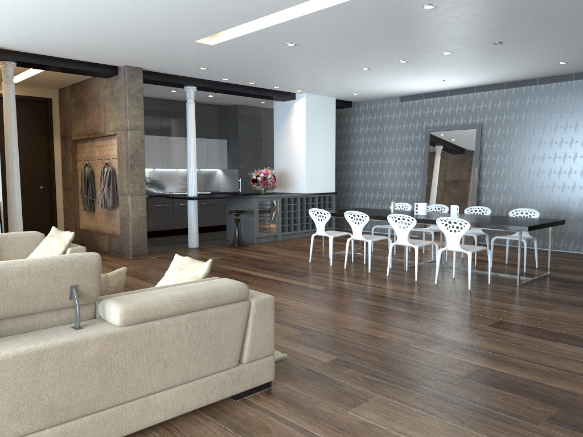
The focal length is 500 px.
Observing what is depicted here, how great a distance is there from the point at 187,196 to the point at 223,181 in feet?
10.6

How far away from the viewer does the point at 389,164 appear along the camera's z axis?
439 inches

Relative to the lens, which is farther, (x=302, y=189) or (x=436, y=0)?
(x=302, y=189)

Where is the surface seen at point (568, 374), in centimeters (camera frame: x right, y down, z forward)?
(184, 104, 335)

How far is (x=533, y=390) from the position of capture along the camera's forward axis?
311 centimetres

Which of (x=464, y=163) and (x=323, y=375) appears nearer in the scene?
(x=323, y=375)

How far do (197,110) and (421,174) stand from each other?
208 inches

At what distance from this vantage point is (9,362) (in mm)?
2101

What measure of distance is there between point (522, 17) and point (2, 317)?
5.55 m

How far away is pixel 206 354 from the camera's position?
2.78 metres

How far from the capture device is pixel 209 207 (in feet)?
38.1

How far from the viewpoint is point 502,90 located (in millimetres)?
9243

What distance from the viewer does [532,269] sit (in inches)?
276

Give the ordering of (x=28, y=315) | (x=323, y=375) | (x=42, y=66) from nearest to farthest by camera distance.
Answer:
(x=28, y=315), (x=323, y=375), (x=42, y=66)

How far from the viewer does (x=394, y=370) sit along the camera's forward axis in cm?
343

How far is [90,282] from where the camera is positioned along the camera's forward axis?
8.19 ft

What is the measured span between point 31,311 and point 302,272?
4.75 metres

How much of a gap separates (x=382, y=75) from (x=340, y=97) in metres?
2.46

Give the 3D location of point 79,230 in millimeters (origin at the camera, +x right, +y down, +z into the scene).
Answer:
(-3963, 229, 9459)

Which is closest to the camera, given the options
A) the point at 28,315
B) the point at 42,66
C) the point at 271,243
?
the point at 28,315

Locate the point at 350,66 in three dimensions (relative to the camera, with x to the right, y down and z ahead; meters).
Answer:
(0.93, -2.36, 7.85)

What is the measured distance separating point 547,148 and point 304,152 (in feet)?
14.8

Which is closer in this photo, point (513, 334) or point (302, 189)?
point (513, 334)
